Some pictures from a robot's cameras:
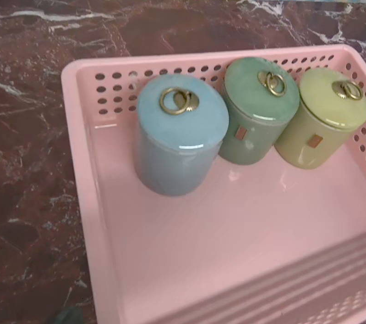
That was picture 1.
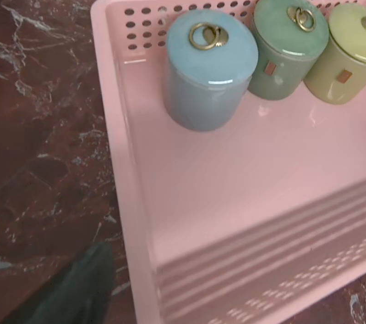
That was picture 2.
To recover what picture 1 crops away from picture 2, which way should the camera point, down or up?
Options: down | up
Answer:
down
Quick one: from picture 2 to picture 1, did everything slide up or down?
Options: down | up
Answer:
down
